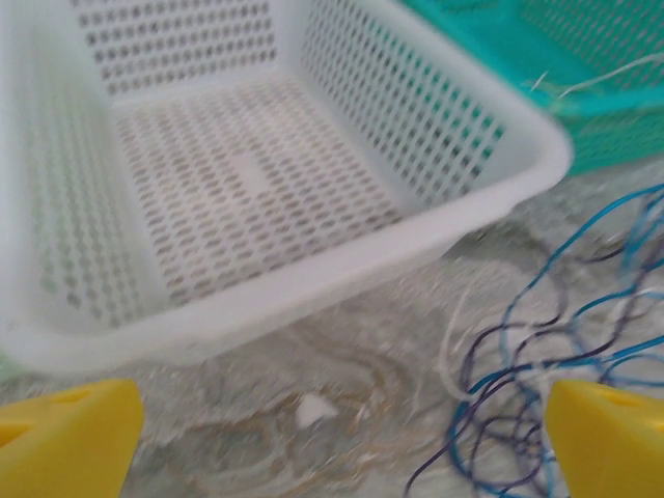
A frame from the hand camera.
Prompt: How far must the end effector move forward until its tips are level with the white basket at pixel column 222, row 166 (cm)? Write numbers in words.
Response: Twenty-six centimetres.

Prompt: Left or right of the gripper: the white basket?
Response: Left.

